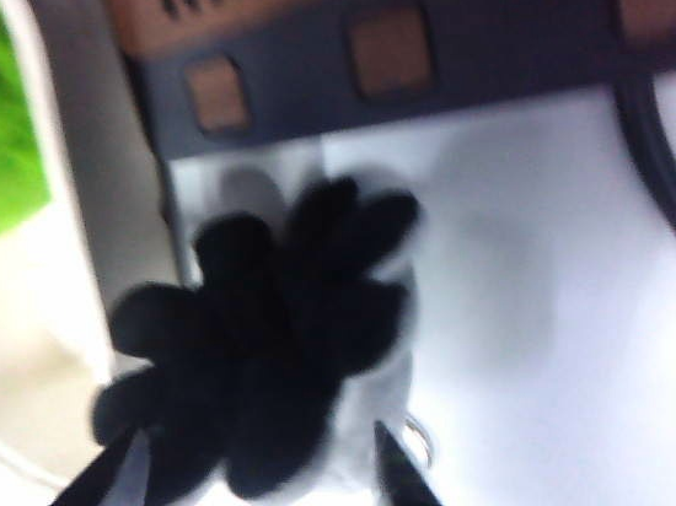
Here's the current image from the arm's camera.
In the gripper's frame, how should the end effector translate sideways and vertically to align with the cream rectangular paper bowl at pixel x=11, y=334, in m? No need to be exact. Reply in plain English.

It's 0.12 m left and 0.09 m down.

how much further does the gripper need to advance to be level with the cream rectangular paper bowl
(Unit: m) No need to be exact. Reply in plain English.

I'd say 0.11 m.

